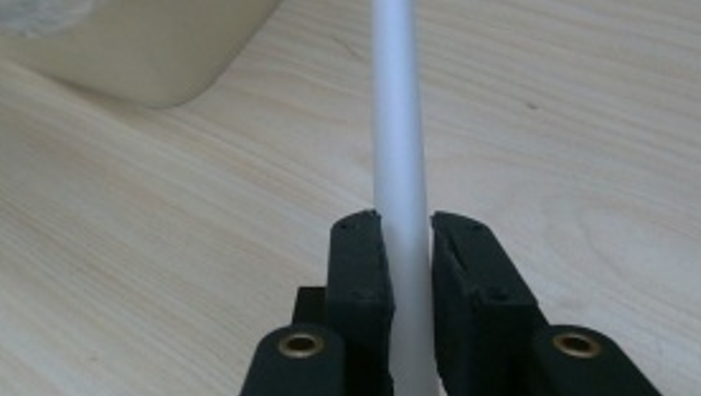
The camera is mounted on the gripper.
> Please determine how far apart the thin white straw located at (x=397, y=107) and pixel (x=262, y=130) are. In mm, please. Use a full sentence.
The distance of the thin white straw located at (x=397, y=107) from pixel (x=262, y=130) is about 125 millimetres.
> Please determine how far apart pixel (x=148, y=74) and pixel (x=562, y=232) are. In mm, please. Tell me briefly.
The distance of pixel (x=148, y=74) from pixel (x=562, y=232) is about 180 millimetres.
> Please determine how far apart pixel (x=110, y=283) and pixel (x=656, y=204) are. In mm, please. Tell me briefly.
The distance of pixel (x=110, y=283) from pixel (x=656, y=204) is about 207 millimetres.
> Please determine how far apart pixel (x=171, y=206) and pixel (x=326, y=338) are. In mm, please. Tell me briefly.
The distance of pixel (x=171, y=206) from pixel (x=326, y=338) is about 171 millimetres.
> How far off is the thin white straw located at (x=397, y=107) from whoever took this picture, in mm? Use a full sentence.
The depth at the thin white straw located at (x=397, y=107) is 128 millimetres.
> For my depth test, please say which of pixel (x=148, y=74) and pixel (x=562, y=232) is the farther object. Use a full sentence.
Between pixel (x=148, y=74) and pixel (x=562, y=232), the one lying at greater depth is pixel (x=148, y=74).
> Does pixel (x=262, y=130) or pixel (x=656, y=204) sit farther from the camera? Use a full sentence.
Comparing how far pixel (x=262, y=130) and pixel (x=656, y=204) are from the camera, the farther is pixel (x=262, y=130).
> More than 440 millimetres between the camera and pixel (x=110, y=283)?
No.
